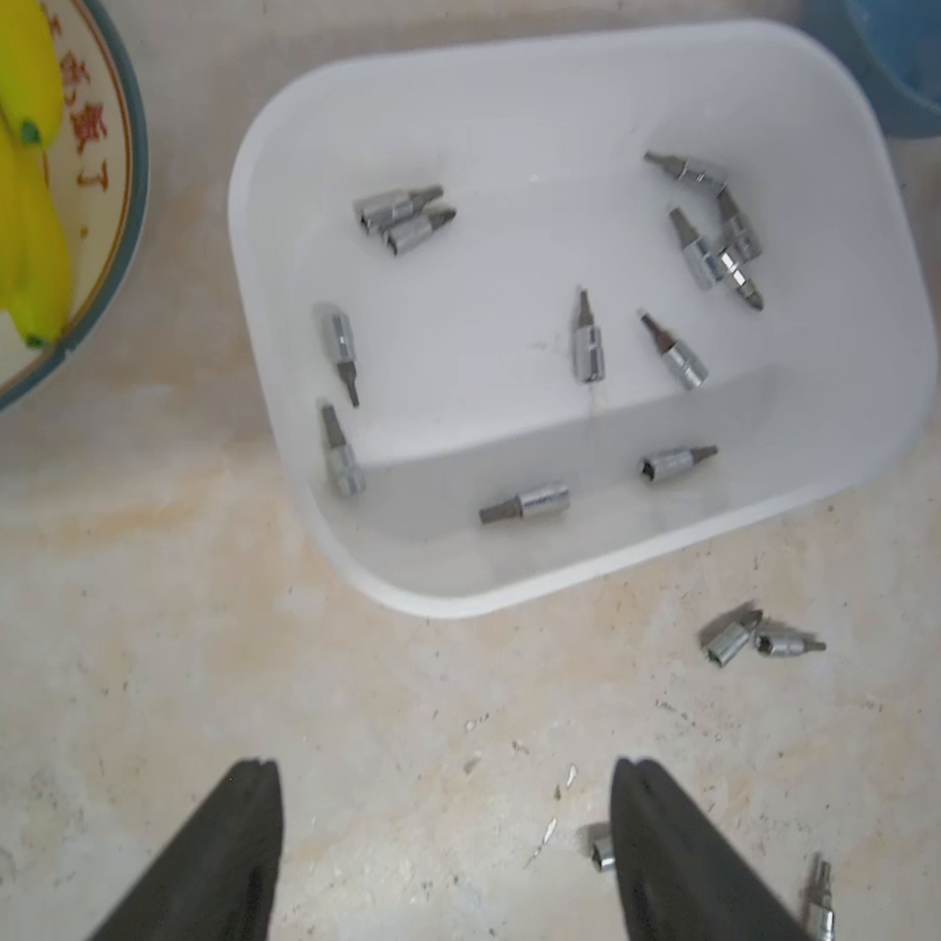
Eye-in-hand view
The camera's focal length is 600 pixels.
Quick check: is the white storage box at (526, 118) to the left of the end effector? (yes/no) no
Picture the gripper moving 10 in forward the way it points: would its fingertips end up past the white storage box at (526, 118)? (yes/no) yes
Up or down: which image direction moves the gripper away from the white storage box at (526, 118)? down
